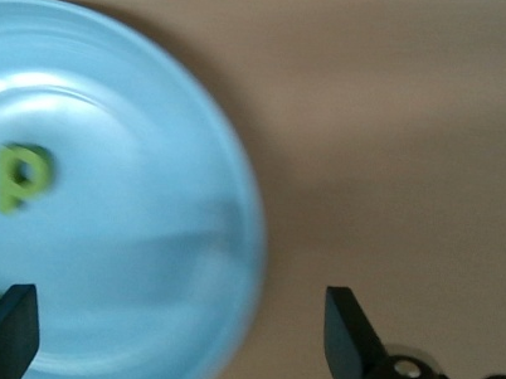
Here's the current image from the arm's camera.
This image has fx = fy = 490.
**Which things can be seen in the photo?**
A blue plate, a green letter-shaped piece, a tan surface and two dark gripper fingers.

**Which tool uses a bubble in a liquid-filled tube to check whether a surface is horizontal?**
A spirit level.

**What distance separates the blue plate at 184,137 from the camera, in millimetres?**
209 mm

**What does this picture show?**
A green letter-shaped piece sits on a light blue plate on a plain tan surface, with dark gripper fingers poking in at the bottom.

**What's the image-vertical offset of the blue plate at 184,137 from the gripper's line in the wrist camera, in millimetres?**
54 mm up

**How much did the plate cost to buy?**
I can't tell the plate's price from the photo.

